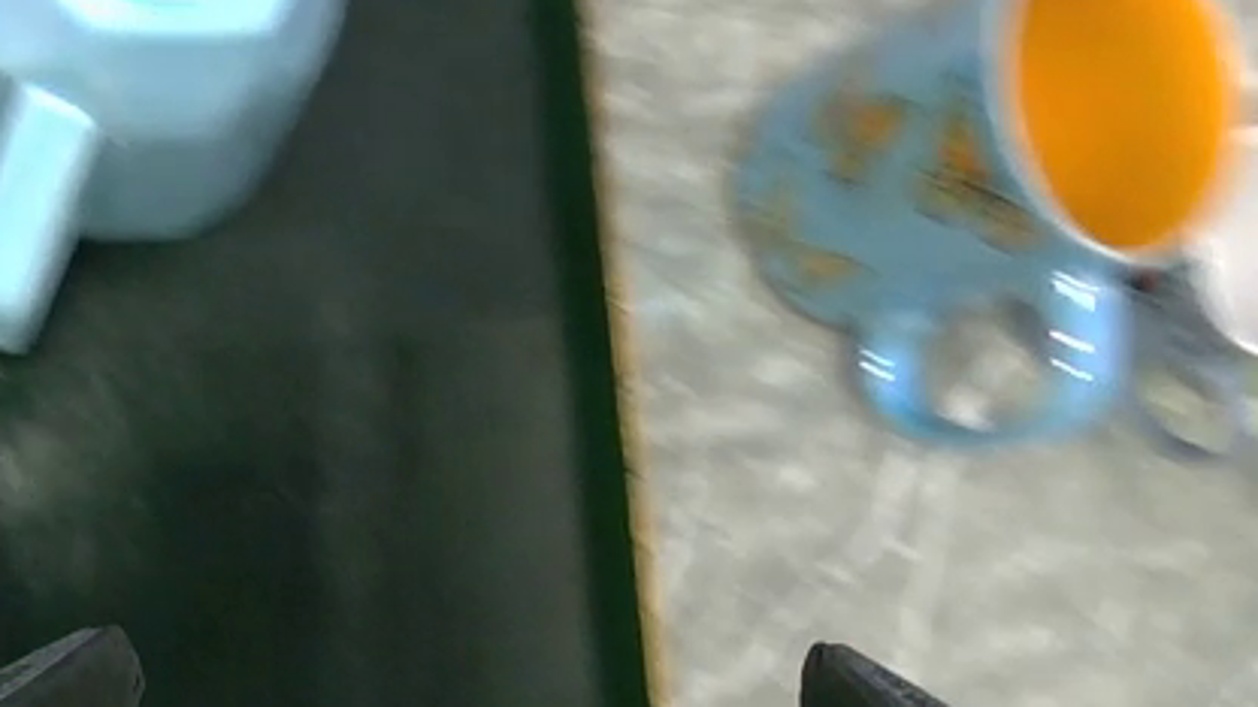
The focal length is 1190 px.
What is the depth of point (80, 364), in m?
0.30
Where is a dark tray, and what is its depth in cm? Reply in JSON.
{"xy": [309, 448], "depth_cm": 32.3}
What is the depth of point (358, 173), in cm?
32.8
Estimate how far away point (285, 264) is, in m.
0.32
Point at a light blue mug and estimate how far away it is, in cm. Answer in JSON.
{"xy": [899, 152], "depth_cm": 30.2}
